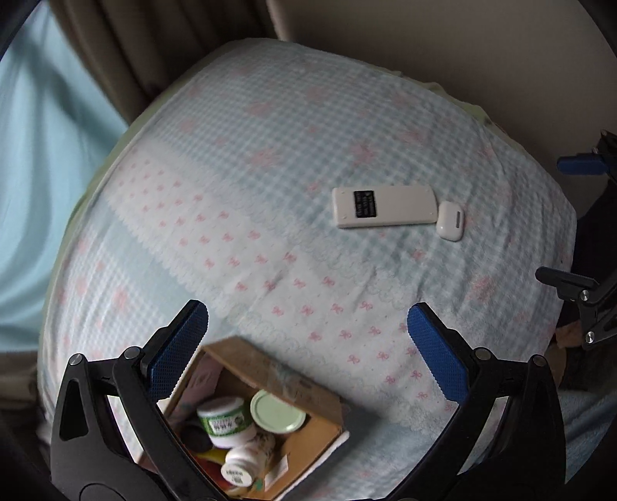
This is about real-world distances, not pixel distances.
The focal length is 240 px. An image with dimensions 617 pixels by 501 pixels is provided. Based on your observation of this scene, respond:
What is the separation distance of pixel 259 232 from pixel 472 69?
62.3cm

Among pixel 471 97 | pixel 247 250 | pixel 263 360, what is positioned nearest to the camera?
pixel 263 360

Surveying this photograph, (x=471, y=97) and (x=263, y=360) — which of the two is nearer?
(x=263, y=360)

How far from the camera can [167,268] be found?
29.9 centimetres

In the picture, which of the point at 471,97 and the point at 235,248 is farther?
the point at 471,97

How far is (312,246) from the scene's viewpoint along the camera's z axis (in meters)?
0.290

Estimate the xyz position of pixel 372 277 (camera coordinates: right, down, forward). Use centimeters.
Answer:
(7.7, 4.7, 27.5)

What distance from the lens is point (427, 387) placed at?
231 mm

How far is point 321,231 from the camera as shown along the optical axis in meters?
0.293

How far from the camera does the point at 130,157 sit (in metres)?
0.350

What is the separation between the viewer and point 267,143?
0.331m

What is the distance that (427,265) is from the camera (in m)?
0.271

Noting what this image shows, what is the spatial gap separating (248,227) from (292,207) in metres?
0.062

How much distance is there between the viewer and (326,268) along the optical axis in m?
0.283

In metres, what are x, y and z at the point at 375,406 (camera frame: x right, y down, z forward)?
(0.084, 0.209, 0.233)

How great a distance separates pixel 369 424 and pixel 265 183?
35.2 cm

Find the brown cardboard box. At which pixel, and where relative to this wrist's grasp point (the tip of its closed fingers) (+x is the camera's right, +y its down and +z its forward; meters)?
[269, 370], offset (-0.040, 0.105, 0.091)

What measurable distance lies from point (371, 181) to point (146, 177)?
1.215ft
